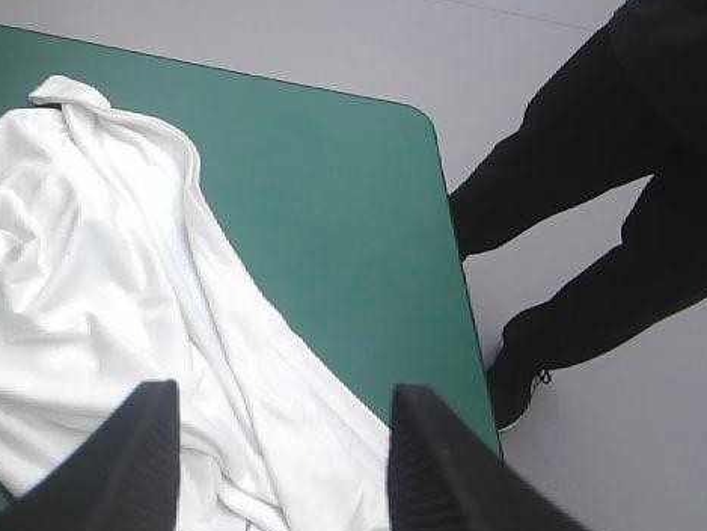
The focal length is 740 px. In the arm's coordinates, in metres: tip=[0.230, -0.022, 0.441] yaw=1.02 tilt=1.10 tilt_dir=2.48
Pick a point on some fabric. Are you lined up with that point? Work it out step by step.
Fabric: pixel (106, 282)
Spot straight below the gripper: below the image
Gap right in the image ~ -0.052 m
Gap up in the image ~ 0.272 m
Image right, in the arm's axes = (cos(yaw), sin(yaw)) = (cos(1.02), sin(1.02)) = (0.523, 0.852)
Image up, in the arm's axes = (-sin(yaw), cos(yaw)) = (-0.852, 0.523)
Move = gap right * image right + gap up * image up = -0.052 * (0.523, 0.852) + 0.272 * (-0.852, 0.523) = (-0.259, 0.098) m
Target = tip + move = (0.230, -0.022) + (-0.259, 0.098) = (-0.029, 0.076) m
Length of the move = sqrt((-0.259)**2 + 0.098**2) = 0.277 m
Lined up (within 0.02 m)? 0.277 >= 0.02, so no
